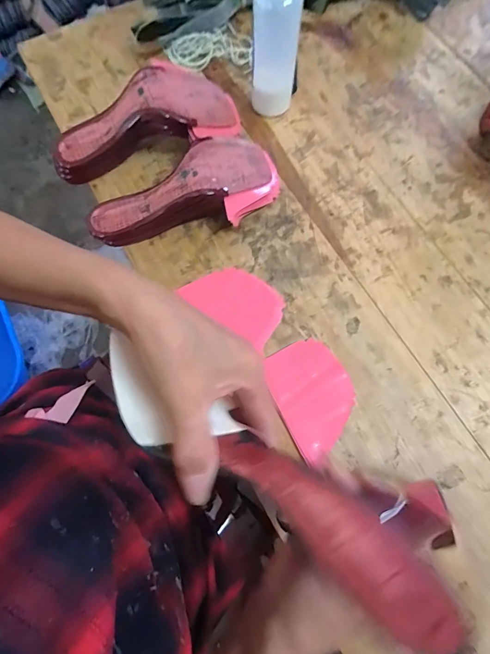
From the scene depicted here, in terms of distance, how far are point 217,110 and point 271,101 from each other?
3.59 inches

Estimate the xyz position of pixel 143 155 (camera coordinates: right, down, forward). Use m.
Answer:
(-0.144, -0.243, 0.488)

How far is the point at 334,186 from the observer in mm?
482

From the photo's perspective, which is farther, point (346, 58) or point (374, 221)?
point (346, 58)

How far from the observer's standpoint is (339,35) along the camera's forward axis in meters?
0.570

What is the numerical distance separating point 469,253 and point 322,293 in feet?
0.687

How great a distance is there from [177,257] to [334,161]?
26.8 cm

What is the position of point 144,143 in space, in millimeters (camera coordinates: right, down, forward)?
(-140, -256, 480)

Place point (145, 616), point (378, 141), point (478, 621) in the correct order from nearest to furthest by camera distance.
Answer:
1. point (145, 616)
2. point (478, 621)
3. point (378, 141)

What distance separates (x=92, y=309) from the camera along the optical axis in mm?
218

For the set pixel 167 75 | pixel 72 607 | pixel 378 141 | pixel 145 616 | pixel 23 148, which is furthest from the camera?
pixel 23 148

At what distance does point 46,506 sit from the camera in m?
0.193

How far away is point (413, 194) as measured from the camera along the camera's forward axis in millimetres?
483

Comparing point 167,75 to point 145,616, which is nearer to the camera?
point 145,616

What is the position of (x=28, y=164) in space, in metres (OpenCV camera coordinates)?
(-0.838, -0.628, 1.331)

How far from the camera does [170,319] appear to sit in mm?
202

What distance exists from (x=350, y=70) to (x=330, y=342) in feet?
1.481

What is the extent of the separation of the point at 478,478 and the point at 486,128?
19.25 inches

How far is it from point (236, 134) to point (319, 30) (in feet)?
0.953

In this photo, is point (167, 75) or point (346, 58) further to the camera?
point (346, 58)

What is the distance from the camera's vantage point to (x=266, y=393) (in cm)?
22.8

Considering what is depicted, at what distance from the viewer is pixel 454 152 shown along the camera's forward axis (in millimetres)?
503

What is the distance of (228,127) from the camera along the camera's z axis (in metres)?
0.466
